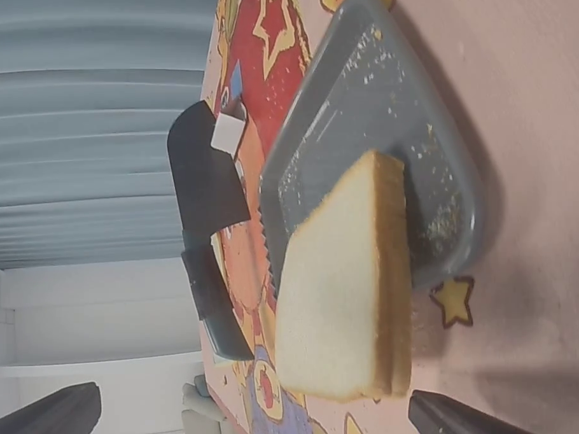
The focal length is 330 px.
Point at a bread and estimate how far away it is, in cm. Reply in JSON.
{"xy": [343, 291], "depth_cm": 10.5}
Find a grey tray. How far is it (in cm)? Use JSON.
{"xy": [365, 97], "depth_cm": 11.8}
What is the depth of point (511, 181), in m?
0.070
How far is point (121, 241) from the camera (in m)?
2.961
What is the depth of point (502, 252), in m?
0.074
